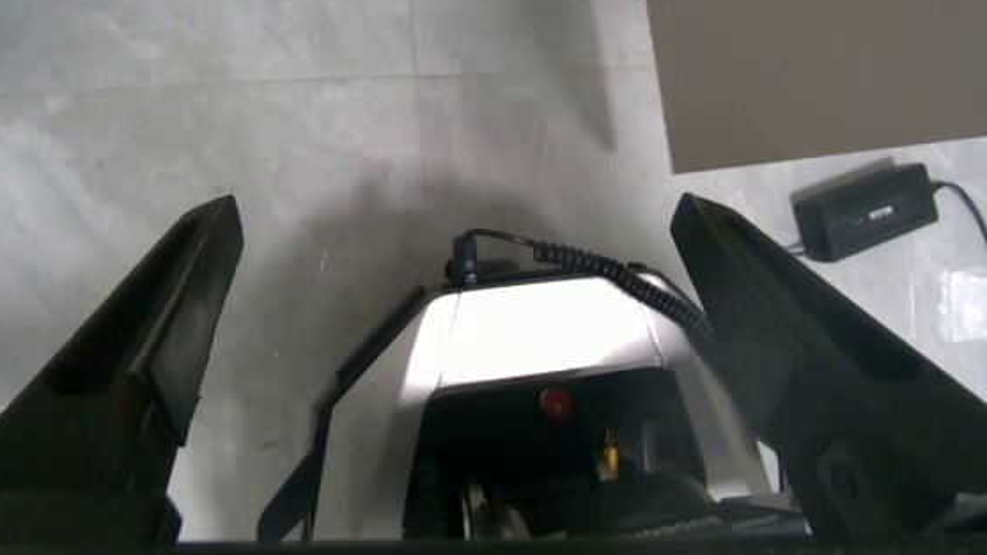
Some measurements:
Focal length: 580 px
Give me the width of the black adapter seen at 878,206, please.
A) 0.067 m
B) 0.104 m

B)

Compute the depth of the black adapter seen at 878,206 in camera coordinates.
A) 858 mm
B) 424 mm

A)

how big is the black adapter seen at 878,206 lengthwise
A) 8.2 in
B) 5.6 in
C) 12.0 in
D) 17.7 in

A)

